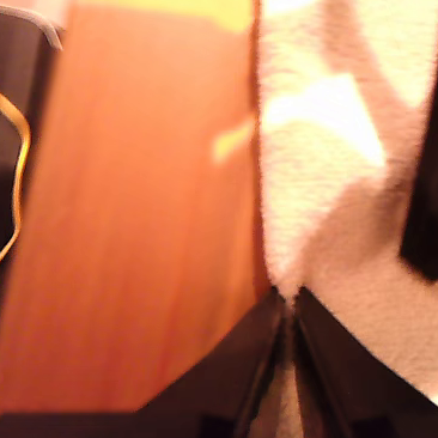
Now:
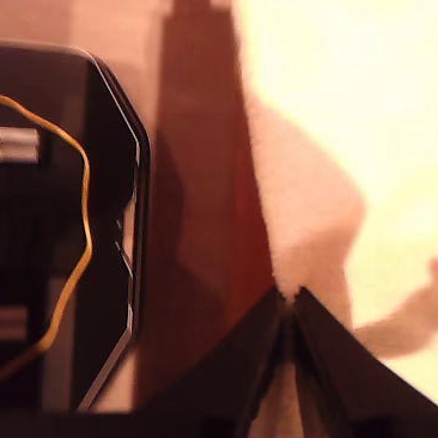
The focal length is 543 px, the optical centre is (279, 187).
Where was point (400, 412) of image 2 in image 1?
on the gripper
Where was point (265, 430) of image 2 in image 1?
on the gripper
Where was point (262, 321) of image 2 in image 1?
on the gripper
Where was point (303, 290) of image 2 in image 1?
on the gripper
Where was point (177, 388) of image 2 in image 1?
on the gripper
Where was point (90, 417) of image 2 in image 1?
on the gripper
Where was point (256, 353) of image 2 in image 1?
on the gripper
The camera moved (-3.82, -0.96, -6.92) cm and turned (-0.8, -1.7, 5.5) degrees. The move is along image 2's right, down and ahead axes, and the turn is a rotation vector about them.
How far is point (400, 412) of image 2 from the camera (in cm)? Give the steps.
In image 1: it moves with the camera, so can't triangulate
Estimated depth ≈ 7.8 cm
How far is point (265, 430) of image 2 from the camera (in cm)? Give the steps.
In image 1: it moves with the camera, so can't triangulate
Estimated depth ≈ 9.8 cm
